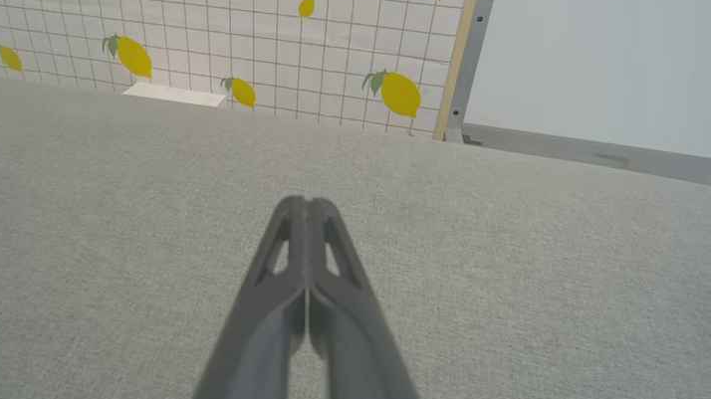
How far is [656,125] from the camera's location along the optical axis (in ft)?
3.651

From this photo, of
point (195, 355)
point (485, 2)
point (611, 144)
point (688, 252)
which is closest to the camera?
point (195, 355)

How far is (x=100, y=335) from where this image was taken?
0.266m

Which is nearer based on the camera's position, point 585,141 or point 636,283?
point 636,283

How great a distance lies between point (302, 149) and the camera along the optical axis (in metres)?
0.450

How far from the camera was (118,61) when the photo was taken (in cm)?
102.4

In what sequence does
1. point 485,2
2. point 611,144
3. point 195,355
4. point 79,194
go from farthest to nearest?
point 611,144, point 485,2, point 79,194, point 195,355

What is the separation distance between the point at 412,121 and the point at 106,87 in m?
0.701

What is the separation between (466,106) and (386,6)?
0.280 m

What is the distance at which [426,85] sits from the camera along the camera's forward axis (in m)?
0.964

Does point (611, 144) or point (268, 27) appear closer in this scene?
point (268, 27)

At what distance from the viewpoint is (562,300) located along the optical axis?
0.335 metres

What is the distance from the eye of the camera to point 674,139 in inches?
44.37

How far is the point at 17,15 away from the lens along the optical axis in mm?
991

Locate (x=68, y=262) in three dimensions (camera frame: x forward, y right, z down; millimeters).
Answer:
(301, -185, 42)

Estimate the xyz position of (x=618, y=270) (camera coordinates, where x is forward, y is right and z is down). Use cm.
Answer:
(37.1, 18.2, 4.8)

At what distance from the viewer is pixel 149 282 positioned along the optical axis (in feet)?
0.977

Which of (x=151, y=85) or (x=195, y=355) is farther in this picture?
(x=151, y=85)

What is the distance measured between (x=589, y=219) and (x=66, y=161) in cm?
43.0

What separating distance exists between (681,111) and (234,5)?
0.938 meters

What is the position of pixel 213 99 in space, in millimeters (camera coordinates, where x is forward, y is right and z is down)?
(1015, -299, -211)

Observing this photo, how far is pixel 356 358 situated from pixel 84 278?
27.9cm

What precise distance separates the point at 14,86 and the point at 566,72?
1001mm
